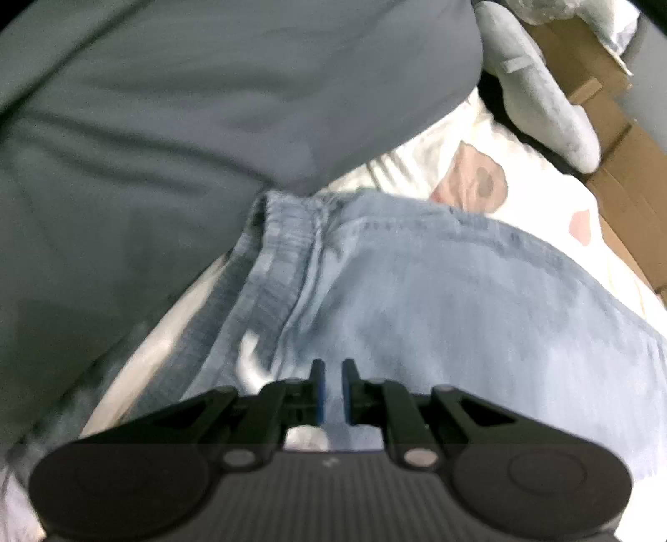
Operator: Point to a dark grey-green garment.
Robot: x=186, y=125
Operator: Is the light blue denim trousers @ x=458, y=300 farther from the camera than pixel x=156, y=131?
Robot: Yes.
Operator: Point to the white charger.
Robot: This photo doesn't show any white charger.
